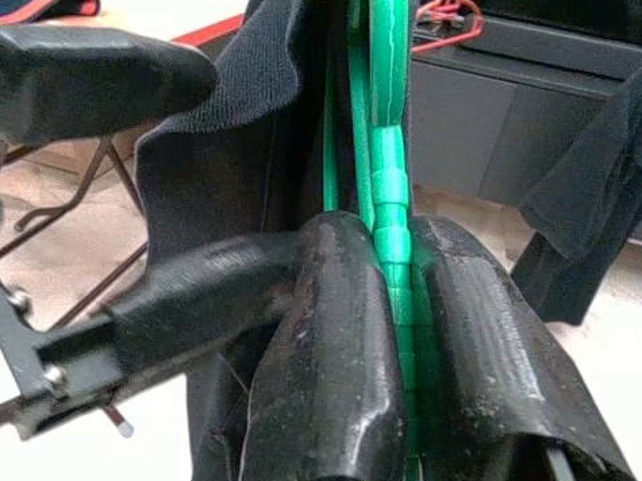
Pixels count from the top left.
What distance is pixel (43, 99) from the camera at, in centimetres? 12.2
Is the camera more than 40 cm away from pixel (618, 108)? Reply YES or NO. YES.
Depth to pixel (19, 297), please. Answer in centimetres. 8.9
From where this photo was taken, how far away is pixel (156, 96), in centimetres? 14.1
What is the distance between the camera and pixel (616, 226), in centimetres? 103.0
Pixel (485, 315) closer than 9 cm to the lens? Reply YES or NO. YES.
